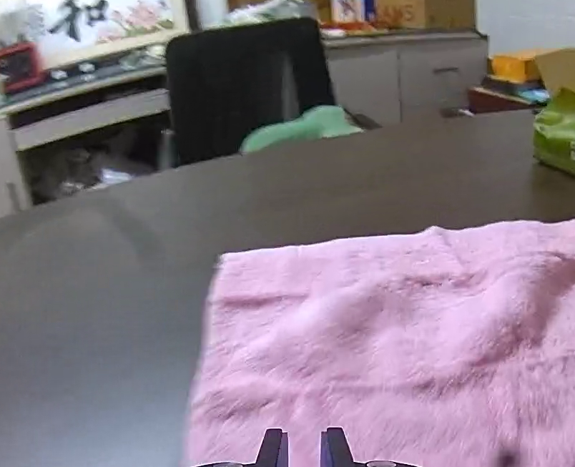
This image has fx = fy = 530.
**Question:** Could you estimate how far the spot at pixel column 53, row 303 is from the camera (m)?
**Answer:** ~0.366 meters

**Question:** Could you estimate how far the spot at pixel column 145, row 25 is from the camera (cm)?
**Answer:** ~192.4 centimeters

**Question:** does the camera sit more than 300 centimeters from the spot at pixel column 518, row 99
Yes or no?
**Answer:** no

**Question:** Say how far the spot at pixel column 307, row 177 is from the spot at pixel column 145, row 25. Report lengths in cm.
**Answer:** ~167.2 centimeters

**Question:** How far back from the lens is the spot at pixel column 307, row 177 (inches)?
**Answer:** ~21.6 inches

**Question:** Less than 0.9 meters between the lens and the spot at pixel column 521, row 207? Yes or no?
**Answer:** yes

